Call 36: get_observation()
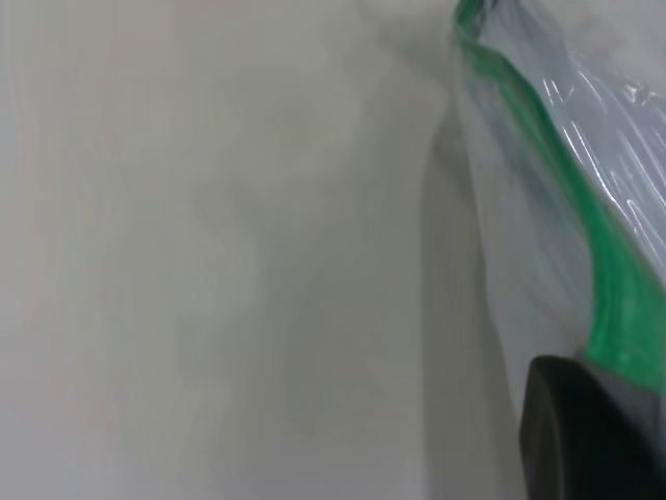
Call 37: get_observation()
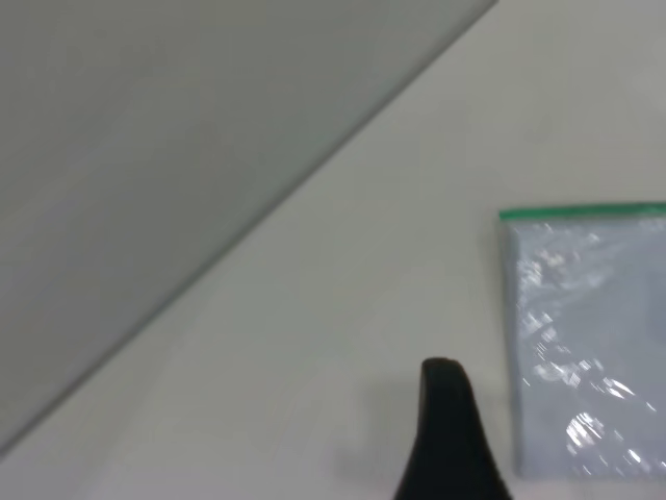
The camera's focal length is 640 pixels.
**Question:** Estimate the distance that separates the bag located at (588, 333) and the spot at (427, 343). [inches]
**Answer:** 5.5 inches

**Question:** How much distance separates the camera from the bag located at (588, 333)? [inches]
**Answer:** 21.9 inches

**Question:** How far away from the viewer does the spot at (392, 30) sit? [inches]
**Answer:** 22.9 inches

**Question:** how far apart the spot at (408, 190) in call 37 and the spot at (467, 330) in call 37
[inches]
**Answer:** 5.8 inches

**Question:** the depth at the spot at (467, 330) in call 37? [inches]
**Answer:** 22.8 inches

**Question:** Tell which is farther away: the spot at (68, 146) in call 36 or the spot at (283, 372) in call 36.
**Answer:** The spot at (68, 146) in call 36

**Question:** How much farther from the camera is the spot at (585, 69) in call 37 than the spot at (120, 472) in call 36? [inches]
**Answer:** 12.7 inches

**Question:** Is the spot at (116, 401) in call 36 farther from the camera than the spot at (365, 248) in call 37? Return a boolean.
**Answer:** False

